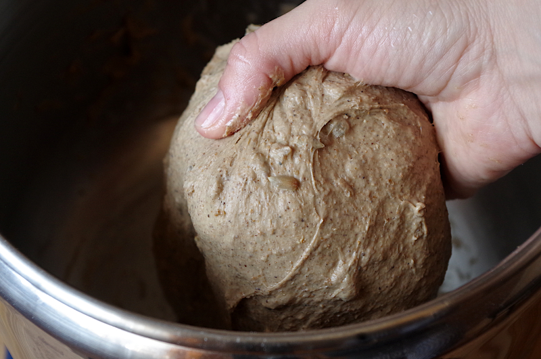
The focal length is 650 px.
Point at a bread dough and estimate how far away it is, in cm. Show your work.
Location: (312, 203)
Endpoints: (168, 183), (448, 223)
Apparent size = sqrt((448 - 168)**2 + (223 - 183)**2) = 283 px
Actual size ~ 13.5 cm
Distance = focal length * actual size / apparent size = 650 * 13.5 / 283 = 31.0 cm
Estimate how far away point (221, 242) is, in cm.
31.1
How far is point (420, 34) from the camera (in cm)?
30.8
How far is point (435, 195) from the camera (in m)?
0.322
